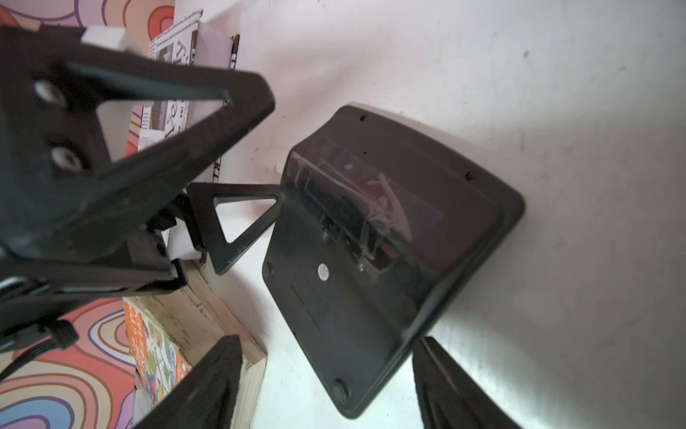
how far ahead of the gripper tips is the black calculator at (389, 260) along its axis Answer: 0.025 meters.
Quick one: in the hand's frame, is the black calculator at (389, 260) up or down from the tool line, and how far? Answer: 0.023 meters up.
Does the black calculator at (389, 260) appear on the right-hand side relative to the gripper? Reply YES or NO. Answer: YES.
